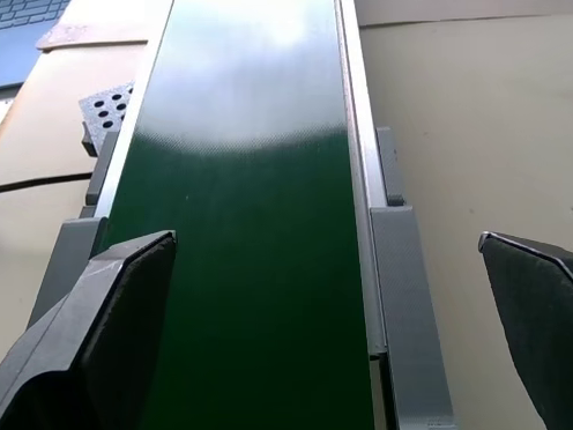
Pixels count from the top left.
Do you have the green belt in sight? Yes.
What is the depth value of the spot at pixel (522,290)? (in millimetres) 86
